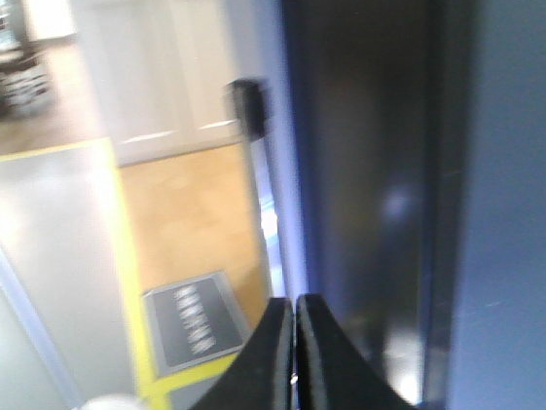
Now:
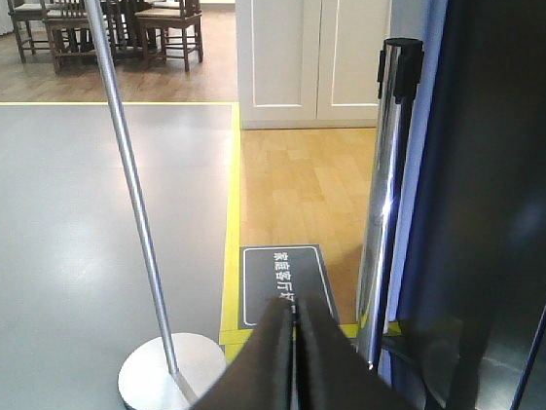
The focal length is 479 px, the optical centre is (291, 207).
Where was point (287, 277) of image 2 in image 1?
[193, 313]
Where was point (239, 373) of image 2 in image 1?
on the gripper
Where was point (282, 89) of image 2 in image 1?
[150, 119]
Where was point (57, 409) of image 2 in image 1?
out of view
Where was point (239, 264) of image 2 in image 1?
[143, 311]
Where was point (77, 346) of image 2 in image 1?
out of view
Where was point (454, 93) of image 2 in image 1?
[309, 114]
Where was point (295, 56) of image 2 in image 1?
[156, 85]
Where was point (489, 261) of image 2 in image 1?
[371, 261]
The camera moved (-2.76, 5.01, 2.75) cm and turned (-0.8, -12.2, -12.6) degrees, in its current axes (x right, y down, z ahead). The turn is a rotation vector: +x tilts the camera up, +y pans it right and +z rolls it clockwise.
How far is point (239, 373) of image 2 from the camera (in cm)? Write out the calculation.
In image 1: it moves with the camera, so can't triangulate
Estimated depth: about 8.2 cm
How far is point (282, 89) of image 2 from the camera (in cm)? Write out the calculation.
In image 1: (150, 119)
Lens distortion: small
Corrected for the turn = (150, 119) rotated by (0.8, 12.2, 12.6) degrees = (277, 98)
Disparity in y = 98 - 89 = 9 px, too small to triangulate
Estimated depth: about 289.0 cm
